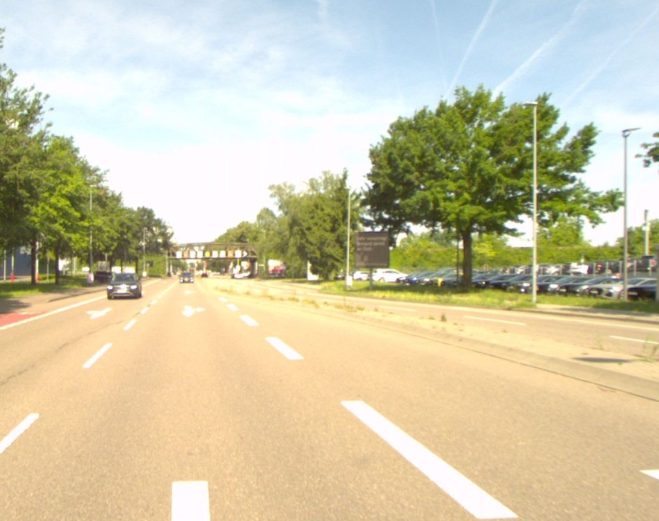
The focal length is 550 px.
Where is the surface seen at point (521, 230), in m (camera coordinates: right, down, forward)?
(11.12, -1.86, 39.16)

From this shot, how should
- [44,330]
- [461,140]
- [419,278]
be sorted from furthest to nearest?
[419,278]
[461,140]
[44,330]

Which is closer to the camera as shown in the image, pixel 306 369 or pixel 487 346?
pixel 306 369

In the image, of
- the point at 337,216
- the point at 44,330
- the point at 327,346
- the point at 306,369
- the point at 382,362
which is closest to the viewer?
the point at 306,369

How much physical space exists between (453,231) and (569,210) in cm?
693

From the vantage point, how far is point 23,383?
7.44m

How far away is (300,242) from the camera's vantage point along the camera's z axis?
78.6 metres

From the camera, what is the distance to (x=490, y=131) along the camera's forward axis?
3907 cm

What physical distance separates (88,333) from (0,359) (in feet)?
14.6

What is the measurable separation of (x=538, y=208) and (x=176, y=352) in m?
33.0

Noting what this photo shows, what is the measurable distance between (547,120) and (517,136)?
4.77 metres

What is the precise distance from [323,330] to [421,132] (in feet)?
95.1

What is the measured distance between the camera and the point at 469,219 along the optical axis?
34874 mm

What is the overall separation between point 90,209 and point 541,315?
42.4 m

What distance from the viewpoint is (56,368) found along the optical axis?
8.73m

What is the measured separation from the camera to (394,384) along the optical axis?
8204 mm

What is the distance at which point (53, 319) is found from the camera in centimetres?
1769

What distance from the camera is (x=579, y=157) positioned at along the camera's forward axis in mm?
37858

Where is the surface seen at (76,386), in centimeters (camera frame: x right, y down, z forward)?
(-375, 188, 744)

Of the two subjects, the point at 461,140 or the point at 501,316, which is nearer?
the point at 501,316

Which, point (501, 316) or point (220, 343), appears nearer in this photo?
point (220, 343)

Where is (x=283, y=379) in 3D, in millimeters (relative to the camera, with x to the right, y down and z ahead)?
(-768, 1794, 8345)

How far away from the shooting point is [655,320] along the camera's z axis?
21819 millimetres
